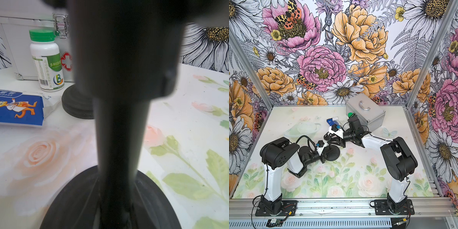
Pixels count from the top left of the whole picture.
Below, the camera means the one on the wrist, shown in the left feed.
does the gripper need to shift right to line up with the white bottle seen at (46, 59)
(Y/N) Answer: N
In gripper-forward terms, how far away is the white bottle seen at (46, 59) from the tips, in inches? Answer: 7.8
